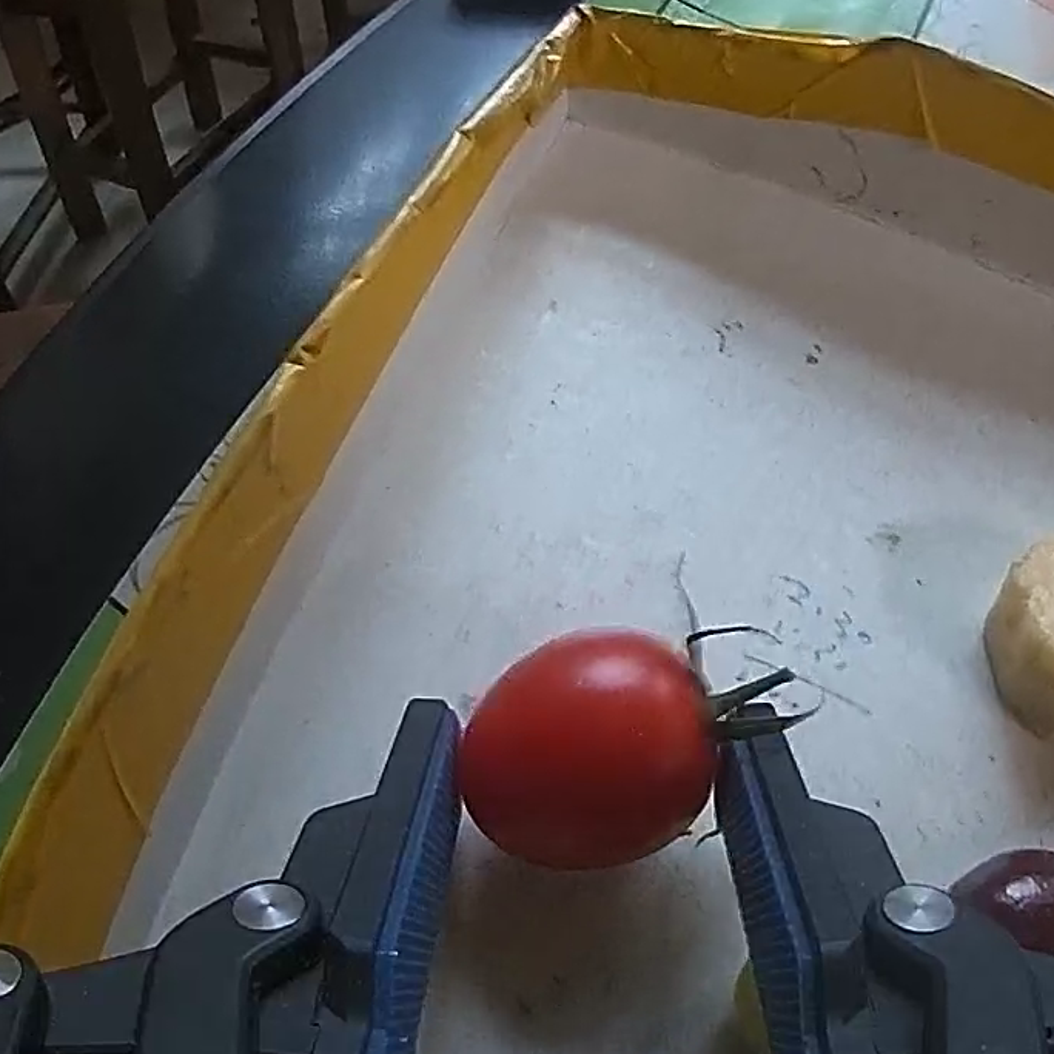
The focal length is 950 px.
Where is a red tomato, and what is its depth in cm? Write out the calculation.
Pixel: (592, 741)
Edge pixels: (459, 749), (715, 749)
Size in the image = 715 - 459 = 256 px
Real size ≈ 3.0 cm
Distance = focal length · real size / size in the image = 950 · 3.0 / 256 = 11.1 cm
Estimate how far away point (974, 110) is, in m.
0.166
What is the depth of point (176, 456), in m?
0.163
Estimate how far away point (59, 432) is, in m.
0.165
